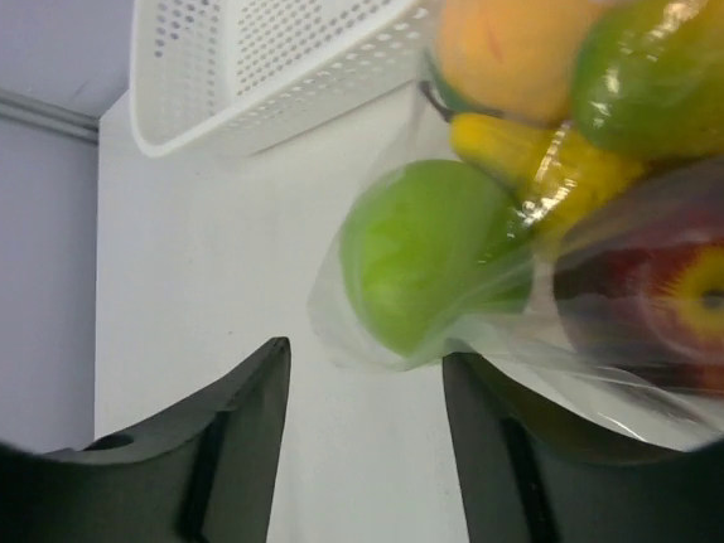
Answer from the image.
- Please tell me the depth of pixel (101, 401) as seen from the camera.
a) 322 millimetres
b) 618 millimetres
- b)
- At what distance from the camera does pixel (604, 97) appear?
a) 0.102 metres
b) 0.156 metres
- b)
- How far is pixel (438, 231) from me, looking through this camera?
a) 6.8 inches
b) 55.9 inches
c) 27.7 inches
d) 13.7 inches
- a)
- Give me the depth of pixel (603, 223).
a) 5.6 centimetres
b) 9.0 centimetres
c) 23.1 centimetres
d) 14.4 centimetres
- d)
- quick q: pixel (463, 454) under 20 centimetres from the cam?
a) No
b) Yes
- b)
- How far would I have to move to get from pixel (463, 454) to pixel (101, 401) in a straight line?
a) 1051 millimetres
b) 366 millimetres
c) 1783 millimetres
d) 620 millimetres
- d)
